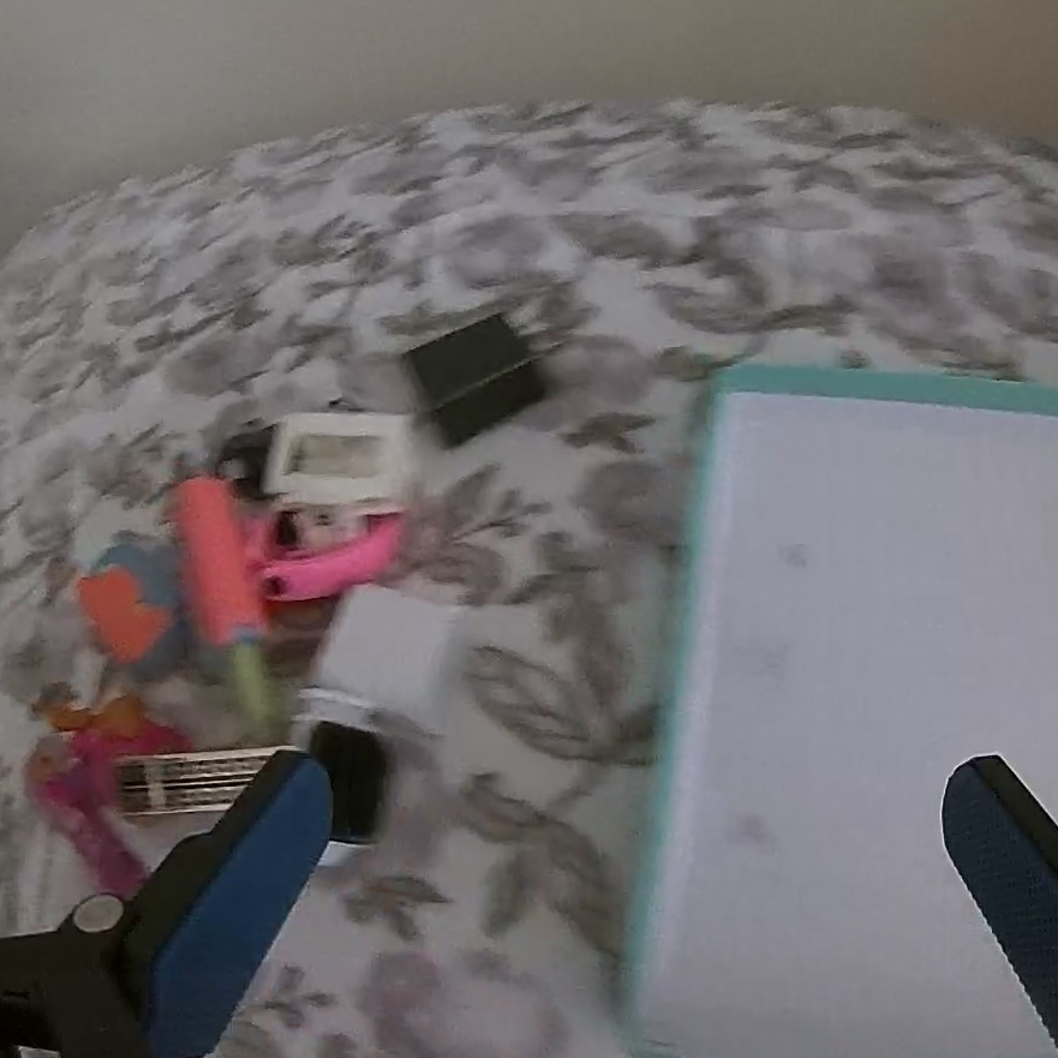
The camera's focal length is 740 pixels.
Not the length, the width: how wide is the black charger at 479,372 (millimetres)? Edge to edge, the black charger at 479,372 spans 52 millimetres.
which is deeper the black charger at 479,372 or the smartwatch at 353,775 Ranking the black charger at 479,372 and the smartwatch at 353,775 by depth, the farther comes out as the black charger.
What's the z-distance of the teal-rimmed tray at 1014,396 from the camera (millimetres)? From where the picture was taken, the teal-rimmed tray at 1014,396 is about 250 millimetres away.
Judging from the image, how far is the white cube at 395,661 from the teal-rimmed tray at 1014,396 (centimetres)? The vector from the white cube at 395,661 to the teal-rimmed tray at 1014,396 has a length of 24.0 centimetres.
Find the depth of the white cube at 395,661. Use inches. Measured from the camera, the white cube at 395,661 is 8.9 inches away.
